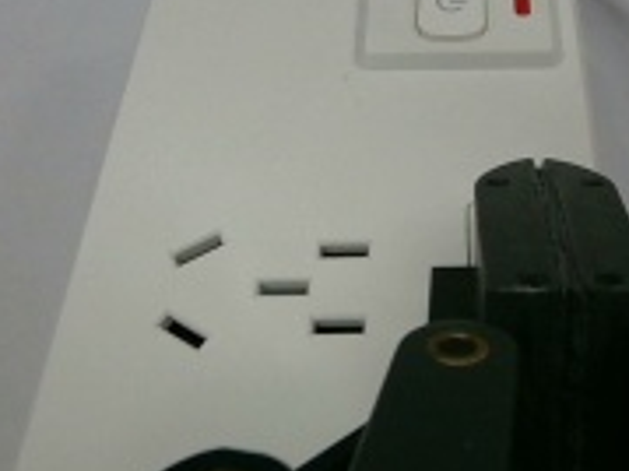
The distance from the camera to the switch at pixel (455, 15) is 14.0 cm.
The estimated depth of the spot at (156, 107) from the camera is 14.4 cm.
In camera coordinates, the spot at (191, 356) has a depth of 11.9 cm.
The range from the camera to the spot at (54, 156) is 17.4 cm.
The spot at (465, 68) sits 13.6 cm from the camera.
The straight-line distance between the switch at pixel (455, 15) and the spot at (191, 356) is 7.6 cm.
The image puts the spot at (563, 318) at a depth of 7.4 cm.
